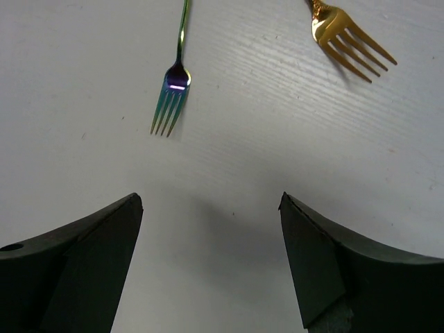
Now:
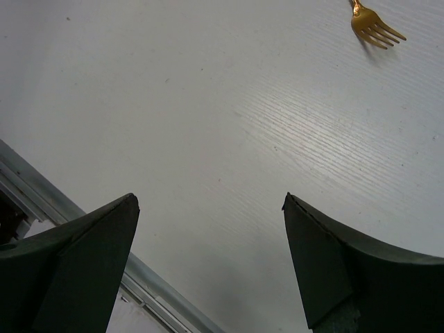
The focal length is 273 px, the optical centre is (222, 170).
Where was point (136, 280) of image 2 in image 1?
out of view
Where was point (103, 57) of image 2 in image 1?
out of view
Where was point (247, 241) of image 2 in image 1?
[222, 320]
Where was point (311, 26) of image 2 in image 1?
[258, 40]
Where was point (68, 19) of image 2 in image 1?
out of view
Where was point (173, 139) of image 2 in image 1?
hidden
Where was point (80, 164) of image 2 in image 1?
hidden
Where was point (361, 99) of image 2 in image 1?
[337, 143]
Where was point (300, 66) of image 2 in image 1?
[251, 104]
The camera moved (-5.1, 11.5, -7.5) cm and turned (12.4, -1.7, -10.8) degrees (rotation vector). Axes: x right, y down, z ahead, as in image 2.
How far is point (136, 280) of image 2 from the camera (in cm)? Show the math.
Same point in image 1: out of view, so can't triangulate
Estimated depth ≈ 32.9 cm
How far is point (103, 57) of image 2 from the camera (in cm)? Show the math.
Same point in image 1: out of view, so can't triangulate
Estimated depth ≈ 37.3 cm
